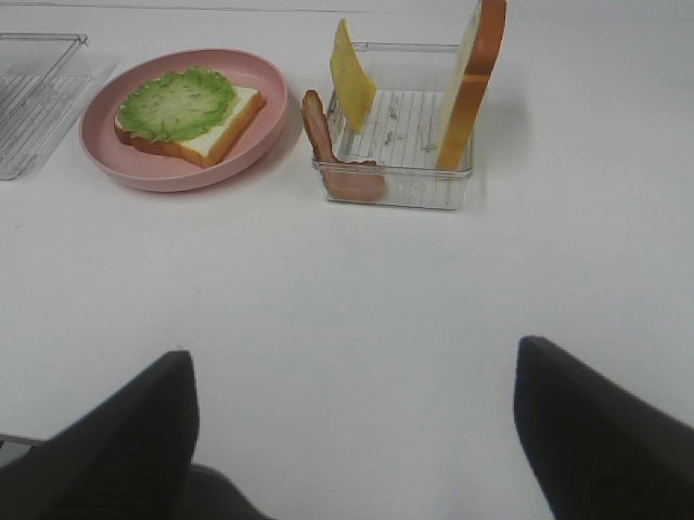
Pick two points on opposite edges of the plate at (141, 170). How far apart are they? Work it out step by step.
Real span ≈ 19.9 cm
Edges: (81, 143), (287, 98)
Apparent span = sqrt((287 - 81)^2 + (143 - 98)^2) = 211 px
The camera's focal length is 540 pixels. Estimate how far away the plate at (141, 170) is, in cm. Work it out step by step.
Distance from the camera = focal length * real span / apparent span = 540 * 19.9 / 211 = 50.9 cm
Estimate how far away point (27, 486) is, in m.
0.070
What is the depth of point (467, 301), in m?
0.407
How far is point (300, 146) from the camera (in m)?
0.535
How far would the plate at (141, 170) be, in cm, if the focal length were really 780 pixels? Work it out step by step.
Distance from the camera = focal length * real span / apparent span = 780 * 19.9 / 211 = 73.6 cm
